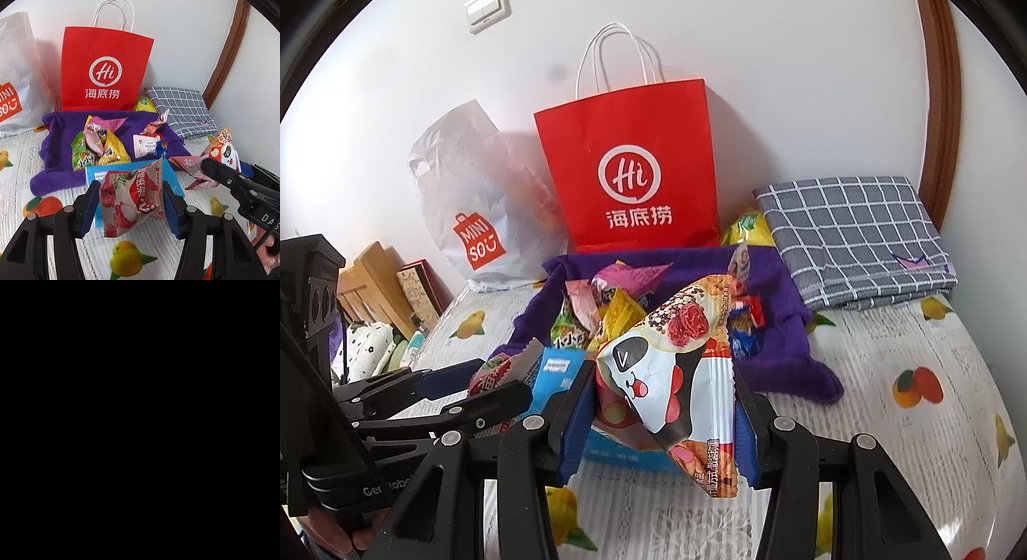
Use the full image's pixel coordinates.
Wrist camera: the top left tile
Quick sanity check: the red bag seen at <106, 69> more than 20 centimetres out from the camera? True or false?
True

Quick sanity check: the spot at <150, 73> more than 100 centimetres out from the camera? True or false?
False

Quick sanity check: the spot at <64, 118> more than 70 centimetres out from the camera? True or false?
False

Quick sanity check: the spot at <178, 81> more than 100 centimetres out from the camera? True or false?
False

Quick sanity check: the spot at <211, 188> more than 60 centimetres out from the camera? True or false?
False

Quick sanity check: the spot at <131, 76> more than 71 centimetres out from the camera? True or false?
False

